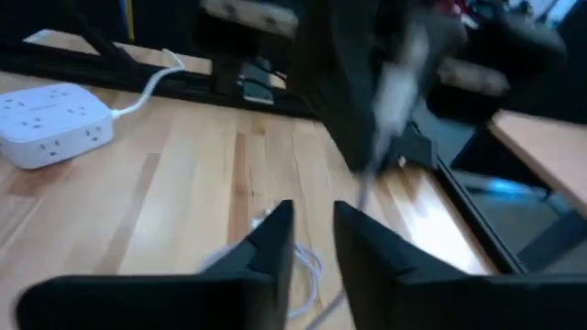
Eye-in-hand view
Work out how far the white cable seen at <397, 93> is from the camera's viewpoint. 11.6 centimetres
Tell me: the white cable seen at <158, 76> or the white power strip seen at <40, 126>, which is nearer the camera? The white power strip
